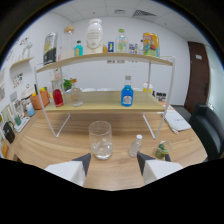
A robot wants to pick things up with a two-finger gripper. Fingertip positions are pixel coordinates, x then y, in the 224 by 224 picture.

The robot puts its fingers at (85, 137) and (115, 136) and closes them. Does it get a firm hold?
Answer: Yes

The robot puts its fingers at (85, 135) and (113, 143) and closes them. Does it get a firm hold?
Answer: Yes

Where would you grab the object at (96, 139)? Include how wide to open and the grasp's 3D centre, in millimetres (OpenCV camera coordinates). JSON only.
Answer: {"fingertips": [[86, 136], [114, 133]], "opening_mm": 84, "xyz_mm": [-34, 66, 248]}

